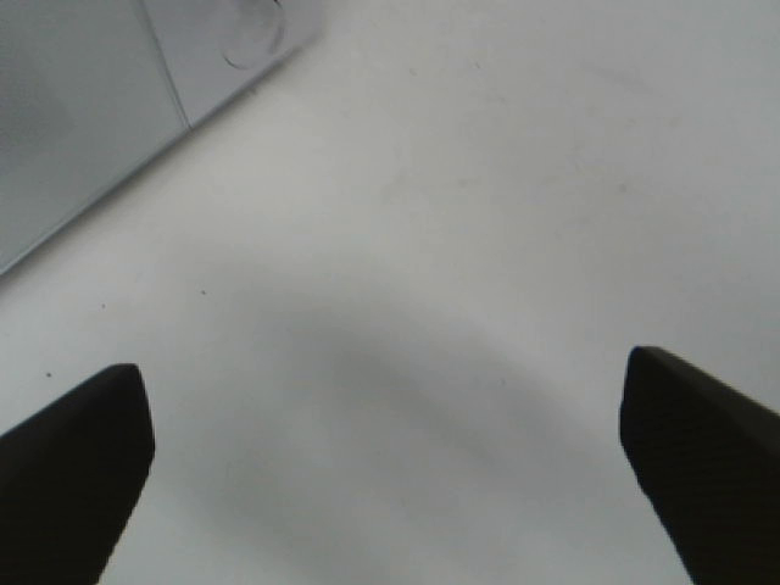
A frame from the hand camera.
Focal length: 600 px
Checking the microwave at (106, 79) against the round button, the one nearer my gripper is the microwave.
